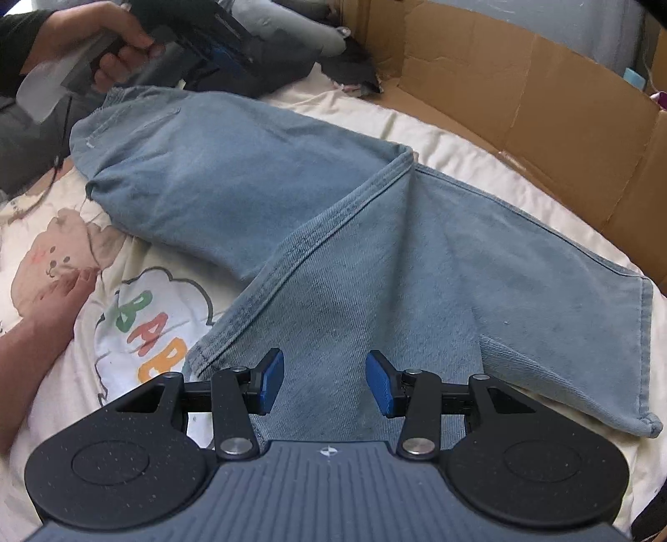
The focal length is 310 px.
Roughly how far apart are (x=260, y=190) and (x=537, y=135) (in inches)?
16.41

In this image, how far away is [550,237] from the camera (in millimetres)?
283

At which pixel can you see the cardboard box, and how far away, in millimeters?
[542, 108], 325 millimeters

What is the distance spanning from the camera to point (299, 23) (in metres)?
0.44

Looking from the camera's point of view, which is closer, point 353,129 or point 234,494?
point 234,494

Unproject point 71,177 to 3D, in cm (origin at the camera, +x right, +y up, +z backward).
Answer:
(-47.0, 19.2, -39.7)

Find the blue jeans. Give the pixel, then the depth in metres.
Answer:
[258, 183], 0.321 metres

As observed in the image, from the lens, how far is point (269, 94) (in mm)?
451

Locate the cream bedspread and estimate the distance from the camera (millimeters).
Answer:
(437,136), 398 millimeters

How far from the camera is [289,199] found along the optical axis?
30.6 cm

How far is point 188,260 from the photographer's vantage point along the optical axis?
10.49 inches

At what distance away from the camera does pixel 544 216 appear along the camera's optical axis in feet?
1.03

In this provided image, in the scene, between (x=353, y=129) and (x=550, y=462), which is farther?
(x=353, y=129)

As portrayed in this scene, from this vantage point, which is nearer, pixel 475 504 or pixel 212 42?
pixel 475 504

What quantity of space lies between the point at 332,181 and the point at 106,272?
26.3 centimetres

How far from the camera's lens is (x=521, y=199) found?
332 mm

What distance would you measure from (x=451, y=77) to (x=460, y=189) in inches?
12.54

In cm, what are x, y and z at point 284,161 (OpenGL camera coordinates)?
(-5.1, 14.3, -34.6)

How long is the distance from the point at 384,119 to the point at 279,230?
272 mm

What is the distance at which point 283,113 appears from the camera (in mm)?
395
